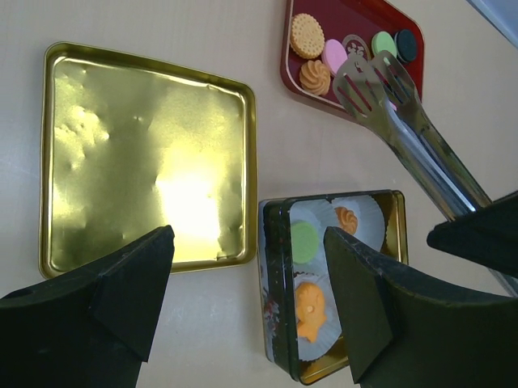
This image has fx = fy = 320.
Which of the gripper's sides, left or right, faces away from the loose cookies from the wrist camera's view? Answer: left
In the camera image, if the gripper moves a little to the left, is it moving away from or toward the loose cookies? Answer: away from
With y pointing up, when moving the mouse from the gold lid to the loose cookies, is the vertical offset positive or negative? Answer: positive
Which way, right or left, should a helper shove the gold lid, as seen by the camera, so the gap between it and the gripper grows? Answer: left
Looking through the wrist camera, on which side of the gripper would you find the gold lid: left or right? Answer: left
